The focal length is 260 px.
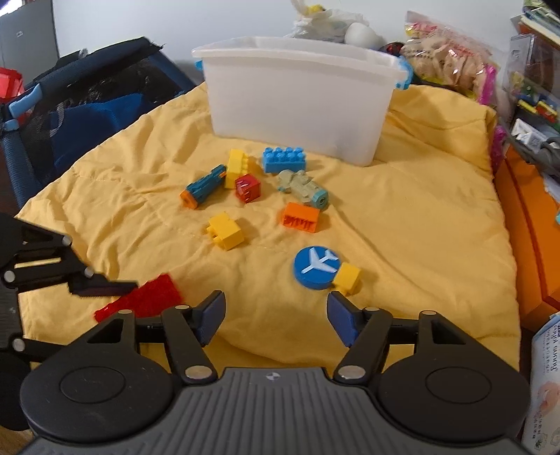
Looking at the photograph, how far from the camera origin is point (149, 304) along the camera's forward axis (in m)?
0.170

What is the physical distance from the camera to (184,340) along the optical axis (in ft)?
0.234

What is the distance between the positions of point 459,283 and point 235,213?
231mm

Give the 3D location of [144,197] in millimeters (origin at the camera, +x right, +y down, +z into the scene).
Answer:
(-154, -45, 274)

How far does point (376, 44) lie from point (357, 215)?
517mm

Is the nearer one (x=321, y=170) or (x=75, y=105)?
(x=321, y=170)

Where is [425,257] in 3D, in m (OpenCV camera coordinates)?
(0.144, 0.021, 0.223)

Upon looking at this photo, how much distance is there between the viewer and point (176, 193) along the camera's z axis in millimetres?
279

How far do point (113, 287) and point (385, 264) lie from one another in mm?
221

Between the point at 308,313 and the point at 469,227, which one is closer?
the point at 308,313

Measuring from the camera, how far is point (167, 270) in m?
0.213

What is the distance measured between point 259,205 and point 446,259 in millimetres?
200

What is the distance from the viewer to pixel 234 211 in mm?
260

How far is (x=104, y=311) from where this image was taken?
157 mm

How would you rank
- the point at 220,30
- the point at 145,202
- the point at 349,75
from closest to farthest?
1. the point at 349,75
2. the point at 145,202
3. the point at 220,30

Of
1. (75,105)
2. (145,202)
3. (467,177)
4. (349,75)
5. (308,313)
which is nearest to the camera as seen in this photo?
(308,313)

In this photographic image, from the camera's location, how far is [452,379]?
1.84 inches

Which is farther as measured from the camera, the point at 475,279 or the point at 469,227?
the point at 469,227

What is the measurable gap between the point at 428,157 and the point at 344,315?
1.129 ft

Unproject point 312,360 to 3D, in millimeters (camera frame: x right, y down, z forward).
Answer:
(24, 85, 164)

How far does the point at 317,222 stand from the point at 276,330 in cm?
11.6

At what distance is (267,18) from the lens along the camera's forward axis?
0.622m

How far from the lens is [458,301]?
18.7 centimetres
